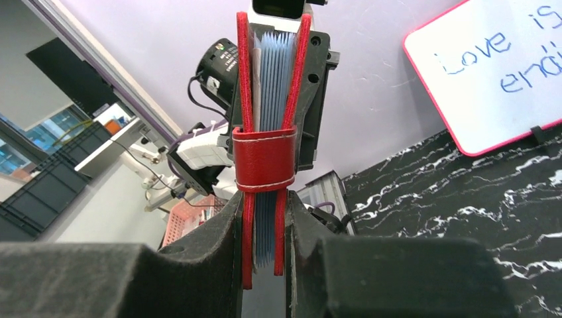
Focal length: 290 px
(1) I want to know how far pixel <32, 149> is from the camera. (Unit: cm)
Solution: I'd estimate 237.9 cm.
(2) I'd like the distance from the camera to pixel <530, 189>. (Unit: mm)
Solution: Maybe 483 mm.
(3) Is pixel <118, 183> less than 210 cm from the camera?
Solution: No.
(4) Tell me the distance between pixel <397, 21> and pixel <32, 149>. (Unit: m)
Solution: I'd say 2.931 m.
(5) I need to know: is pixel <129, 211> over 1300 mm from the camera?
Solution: Yes.
